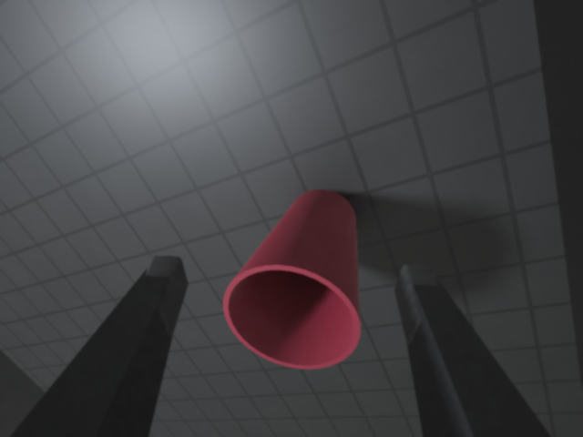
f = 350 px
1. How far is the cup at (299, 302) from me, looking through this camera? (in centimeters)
around 25 centimeters
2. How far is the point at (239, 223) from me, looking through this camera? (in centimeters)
around 31 centimeters
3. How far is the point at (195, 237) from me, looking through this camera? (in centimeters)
around 33 centimeters
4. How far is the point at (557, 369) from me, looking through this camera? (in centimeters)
around 30 centimeters
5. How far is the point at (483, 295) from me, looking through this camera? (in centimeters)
around 28 centimeters
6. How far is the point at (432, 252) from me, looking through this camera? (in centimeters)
around 28 centimeters
